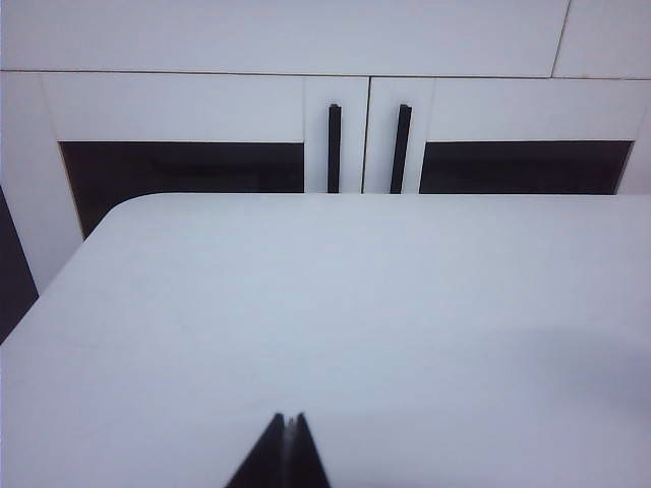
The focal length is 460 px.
- Estimate the camera's range to the large white desk at (337, 325). [m]
- 0.311 m or so.
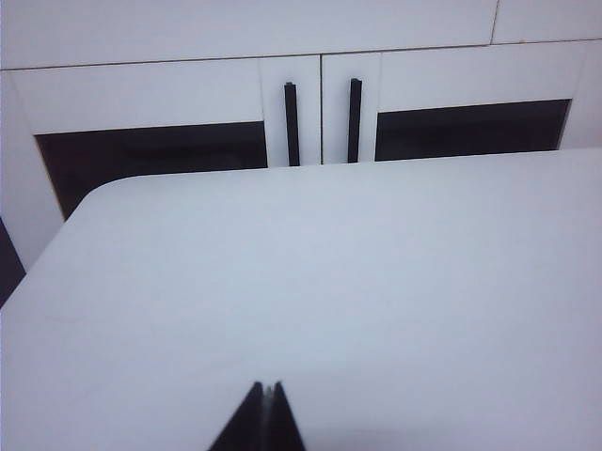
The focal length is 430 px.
- Estimate the camera's range to pixel (141, 405). [m]
- 0.229 m or so.
